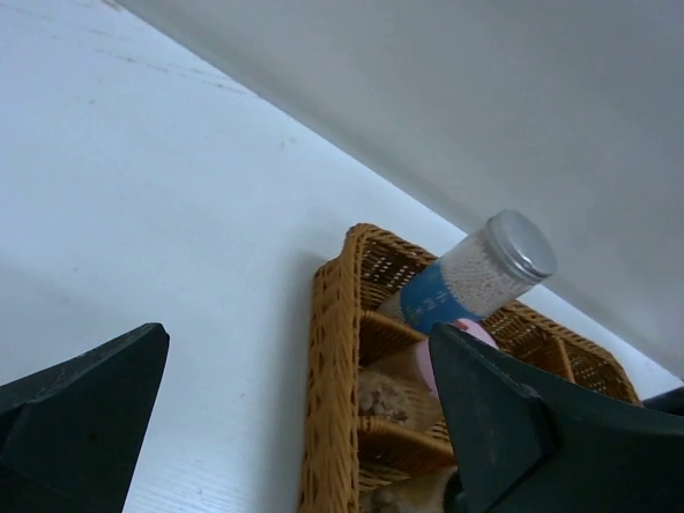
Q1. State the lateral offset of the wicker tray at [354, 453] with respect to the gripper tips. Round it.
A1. 3 centimetres right

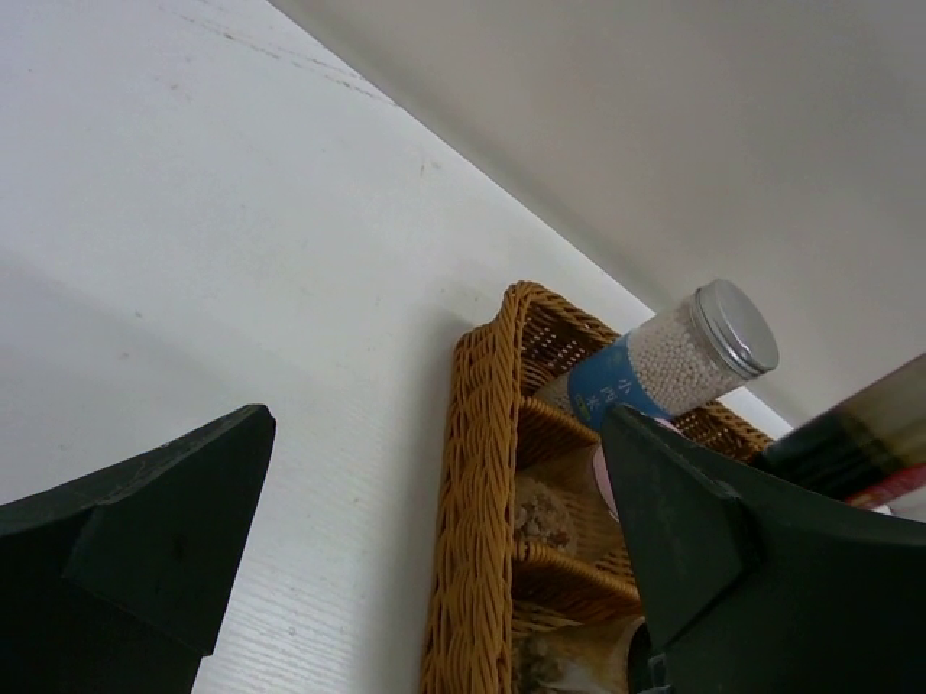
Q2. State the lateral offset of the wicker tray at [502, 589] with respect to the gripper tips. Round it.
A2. 3 centimetres right

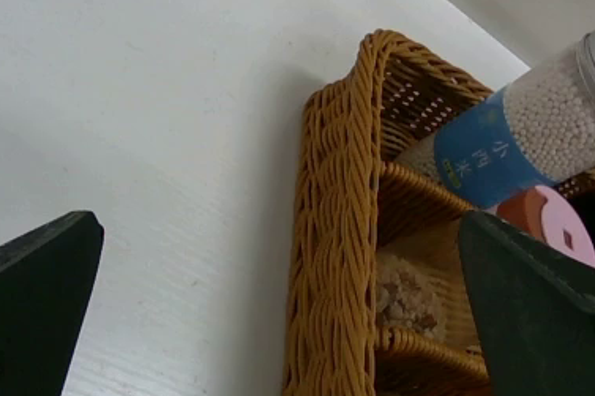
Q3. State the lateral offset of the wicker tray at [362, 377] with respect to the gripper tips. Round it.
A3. 3 centimetres right

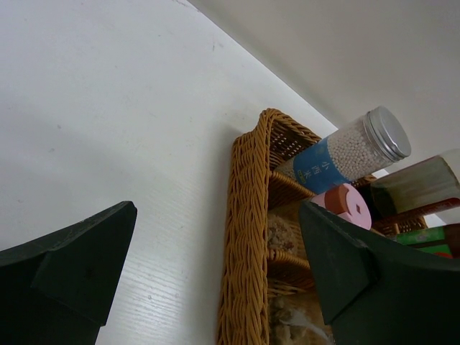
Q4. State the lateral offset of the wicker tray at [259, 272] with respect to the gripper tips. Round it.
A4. 3 centimetres right

